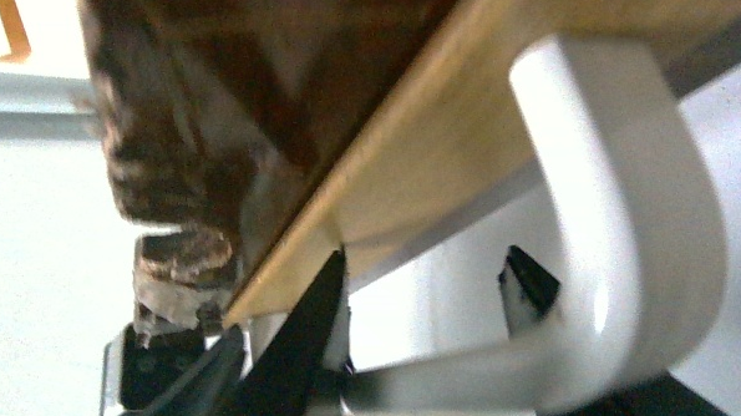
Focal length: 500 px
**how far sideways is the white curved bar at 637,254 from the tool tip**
Right 2.2 cm

